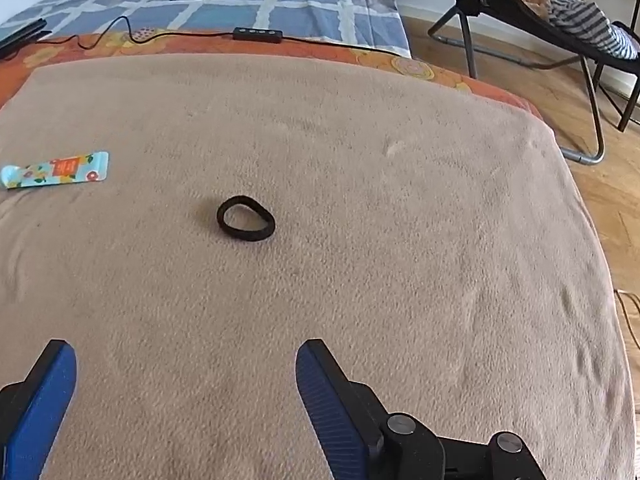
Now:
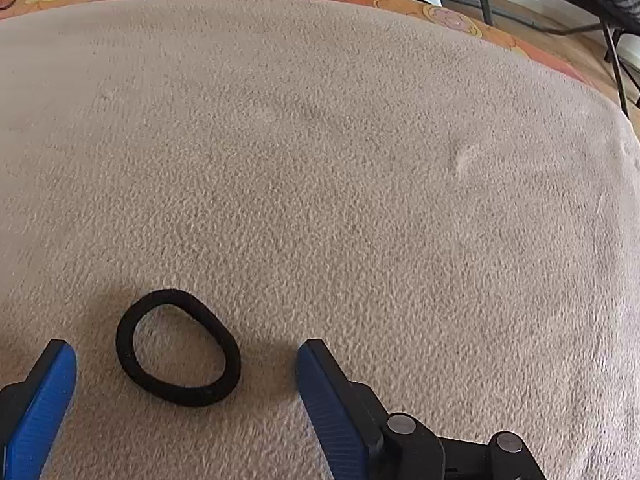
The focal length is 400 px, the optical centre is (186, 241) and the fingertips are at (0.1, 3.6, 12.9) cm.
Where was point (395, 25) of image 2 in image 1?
[365, 74]
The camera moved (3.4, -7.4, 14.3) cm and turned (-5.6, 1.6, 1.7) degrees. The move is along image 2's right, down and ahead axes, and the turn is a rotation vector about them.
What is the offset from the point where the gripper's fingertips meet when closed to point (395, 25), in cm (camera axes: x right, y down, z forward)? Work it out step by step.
Match in image 1: (365, 74)
Lens distortion: too large to triangulate
Depth ≈ 21.0 cm
Right of the camera ≈ 13.9 cm
Down from the camera ≈ -14.3 cm
Offset = (right, down, depth) - fingertips = (13.9, -14.3, 21.0) - (0.1, 3.6, 12.9) = (13.8, -17.9, 8.1) cm
Between the fingers? no
